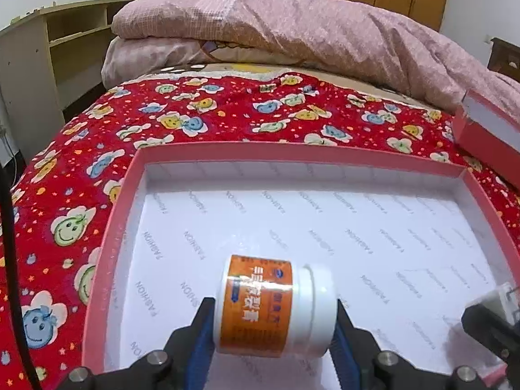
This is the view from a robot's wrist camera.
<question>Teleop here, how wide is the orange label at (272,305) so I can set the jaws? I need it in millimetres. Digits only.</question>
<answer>23</answer>
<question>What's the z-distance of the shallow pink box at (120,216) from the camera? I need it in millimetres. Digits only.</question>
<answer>138</answer>
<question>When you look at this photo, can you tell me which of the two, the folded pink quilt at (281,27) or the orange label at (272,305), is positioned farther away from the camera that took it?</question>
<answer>folded pink quilt</answer>
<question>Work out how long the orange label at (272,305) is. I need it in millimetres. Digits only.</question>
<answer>36</answer>
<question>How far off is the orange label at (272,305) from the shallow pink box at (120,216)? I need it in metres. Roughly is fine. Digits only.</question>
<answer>0.10</answer>
